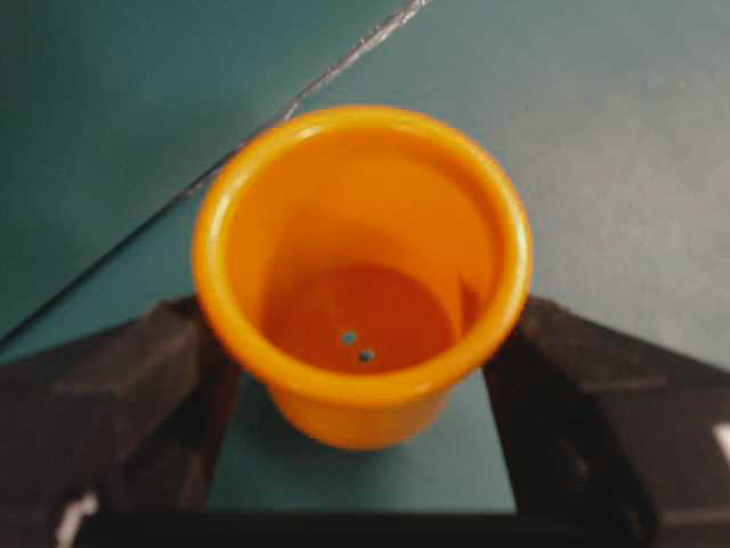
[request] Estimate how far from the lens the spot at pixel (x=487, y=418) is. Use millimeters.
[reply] Roughly 175 mm.
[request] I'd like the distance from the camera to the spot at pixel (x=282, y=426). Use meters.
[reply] It's about 0.173 m away.
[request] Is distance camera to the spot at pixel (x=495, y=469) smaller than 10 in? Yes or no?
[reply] yes
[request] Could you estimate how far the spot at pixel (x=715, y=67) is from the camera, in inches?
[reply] Maybe 9.3 in.
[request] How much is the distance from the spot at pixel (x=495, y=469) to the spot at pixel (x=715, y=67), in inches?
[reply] 6.2 in or so.
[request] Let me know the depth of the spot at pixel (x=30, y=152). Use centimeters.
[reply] 20.2 cm or so.
